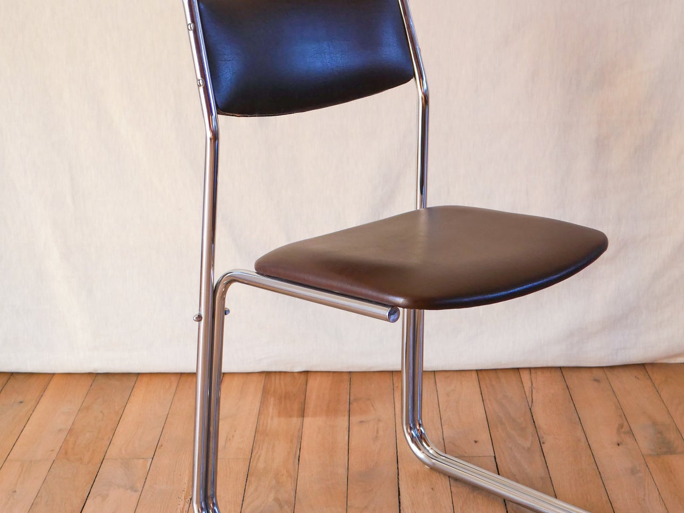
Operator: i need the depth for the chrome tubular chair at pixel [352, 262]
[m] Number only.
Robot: 1.702
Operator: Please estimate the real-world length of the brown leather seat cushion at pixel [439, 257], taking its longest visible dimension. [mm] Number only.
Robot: 422
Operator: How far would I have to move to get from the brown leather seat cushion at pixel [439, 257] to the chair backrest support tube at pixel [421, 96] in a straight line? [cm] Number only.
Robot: 32.7
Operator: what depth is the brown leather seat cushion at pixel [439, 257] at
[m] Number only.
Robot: 1.707
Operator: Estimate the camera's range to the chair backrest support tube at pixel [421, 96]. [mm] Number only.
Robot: 1954
